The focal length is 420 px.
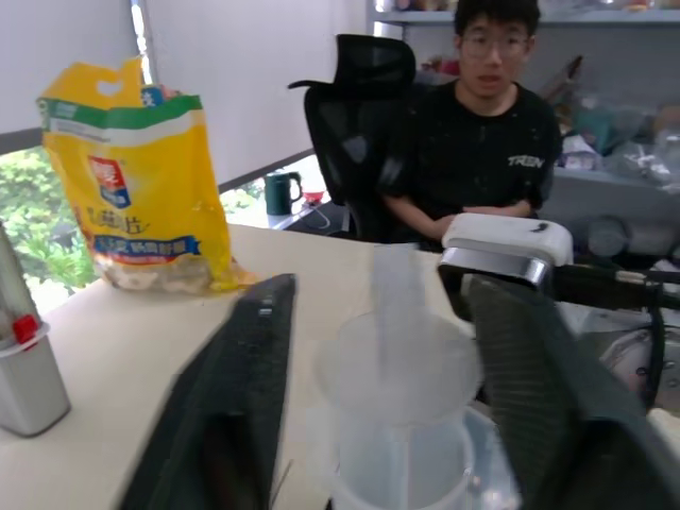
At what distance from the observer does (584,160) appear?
1439mm

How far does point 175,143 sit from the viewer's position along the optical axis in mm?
467

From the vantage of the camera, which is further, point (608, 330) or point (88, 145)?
point (88, 145)

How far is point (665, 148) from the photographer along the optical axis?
1.32m

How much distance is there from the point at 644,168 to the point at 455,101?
0.81m

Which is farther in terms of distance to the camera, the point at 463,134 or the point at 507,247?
the point at 463,134

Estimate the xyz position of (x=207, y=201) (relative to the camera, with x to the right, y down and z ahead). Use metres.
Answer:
(-0.162, -0.071, 0.514)

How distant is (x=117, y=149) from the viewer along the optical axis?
1.472ft

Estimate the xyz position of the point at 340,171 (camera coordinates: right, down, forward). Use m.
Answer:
(0.003, -0.210, 1.007)

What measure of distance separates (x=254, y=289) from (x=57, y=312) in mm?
542

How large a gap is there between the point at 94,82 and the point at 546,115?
90.5 centimetres

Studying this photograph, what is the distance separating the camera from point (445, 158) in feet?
3.18

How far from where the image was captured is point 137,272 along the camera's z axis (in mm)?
525

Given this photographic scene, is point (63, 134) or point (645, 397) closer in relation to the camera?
point (645, 397)

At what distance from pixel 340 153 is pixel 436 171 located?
231 millimetres

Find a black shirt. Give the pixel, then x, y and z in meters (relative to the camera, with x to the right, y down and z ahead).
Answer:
[495, 137], at (0.354, -0.277, 0.946)

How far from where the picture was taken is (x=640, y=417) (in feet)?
0.20

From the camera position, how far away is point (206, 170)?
499mm
